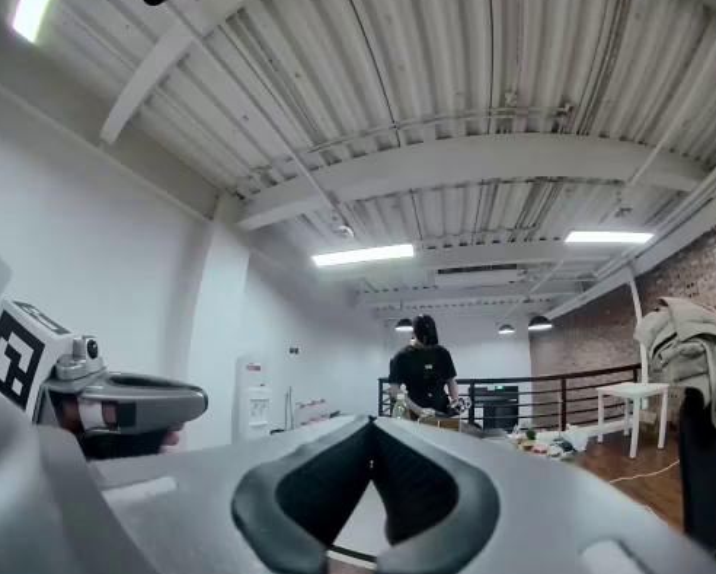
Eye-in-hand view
Which is nearer to the camera, would you say: the person at (424, 369) or the point at (549, 230)?
Answer:
It looks like the person at (424, 369) is nearer.
Is it more than 3.3 metres from the camera to the point at (224, 276)? Write 1 for yes and 0 for no.
Answer:
0
What's farther from the viewpoint: the point at (547, 446) or the point at (563, 227)?
Answer:
The more distant is the point at (563, 227).
Please report the distance between the lens and the point at (288, 309). Answer in metres.
Answer:
About 3.45 metres from the camera.
Who's farther from the camera here, the point at (341, 300) or the point at (269, 155)?
Answer:
The point at (341, 300), I'd say.
Can you estimate how far the point at (547, 446) is from the person at (424, 369), in metres?
Answer:
Around 2.18 metres.
